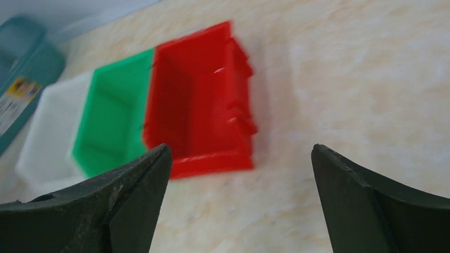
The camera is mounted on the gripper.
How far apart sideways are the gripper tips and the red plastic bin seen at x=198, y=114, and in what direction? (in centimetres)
Left: 7.2 cm.

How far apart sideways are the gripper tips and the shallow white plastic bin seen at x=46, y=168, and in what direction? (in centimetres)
Left: 32.1 cm.

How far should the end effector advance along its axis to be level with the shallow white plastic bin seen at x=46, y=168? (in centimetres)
11.3 cm.

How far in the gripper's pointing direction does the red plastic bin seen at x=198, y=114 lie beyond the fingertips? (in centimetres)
16.4 cm.

